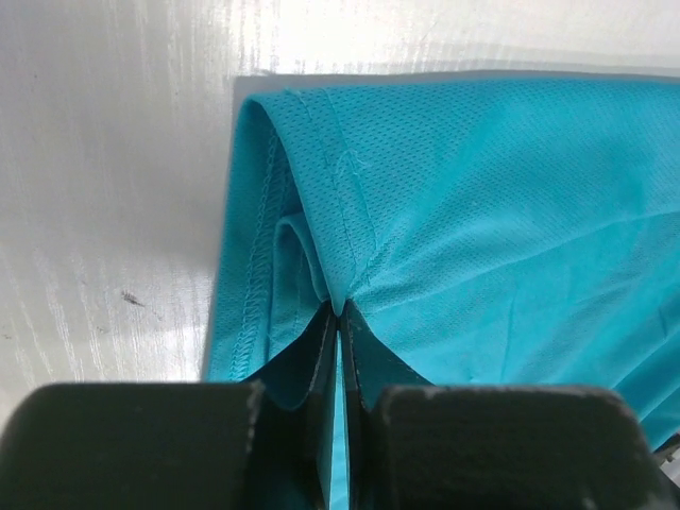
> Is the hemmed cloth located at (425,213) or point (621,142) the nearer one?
the hemmed cloth located at (425,213)
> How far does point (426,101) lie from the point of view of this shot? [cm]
roughly 12.1 centimeters
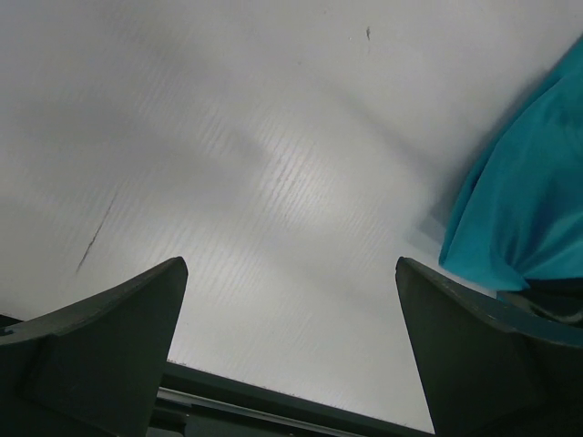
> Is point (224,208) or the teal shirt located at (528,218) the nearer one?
point (224,208)
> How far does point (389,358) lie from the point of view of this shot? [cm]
roughly 33.1 centimeters
